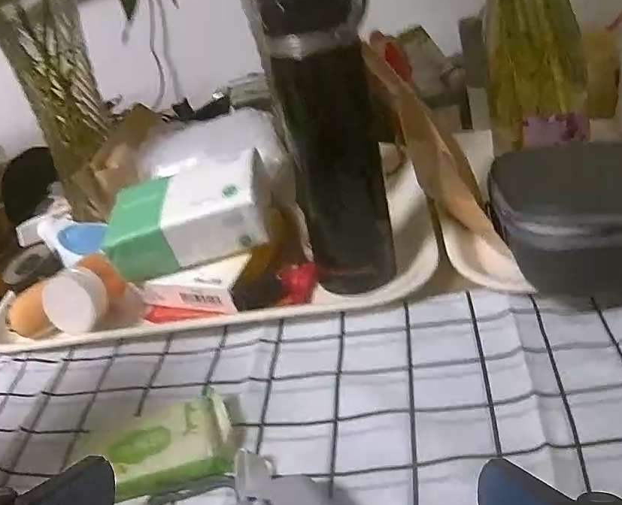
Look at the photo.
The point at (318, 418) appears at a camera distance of 33.2 centimeters.
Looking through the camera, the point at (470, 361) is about 34.2 centimeters away.
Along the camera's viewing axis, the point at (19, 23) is 48.5 centimeters out.
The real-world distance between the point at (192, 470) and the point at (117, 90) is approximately 97.8 centimeters.
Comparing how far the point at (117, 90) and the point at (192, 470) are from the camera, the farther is the point at (117, 90).
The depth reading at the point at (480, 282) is 39.6 centimeters.
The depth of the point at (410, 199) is 52.2 centimeters.
